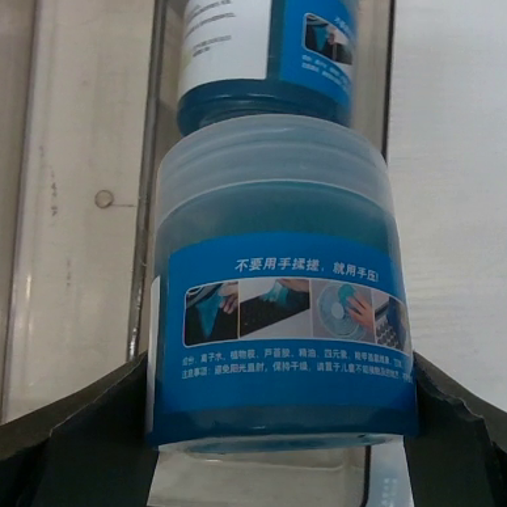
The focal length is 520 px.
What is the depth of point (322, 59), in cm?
17.0
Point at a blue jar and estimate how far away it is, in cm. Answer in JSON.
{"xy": [270, 49], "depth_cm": 16.3}
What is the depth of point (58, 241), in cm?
22.9
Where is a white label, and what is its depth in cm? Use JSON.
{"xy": [225, 16], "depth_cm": 16.7}
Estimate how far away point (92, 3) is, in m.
0.233
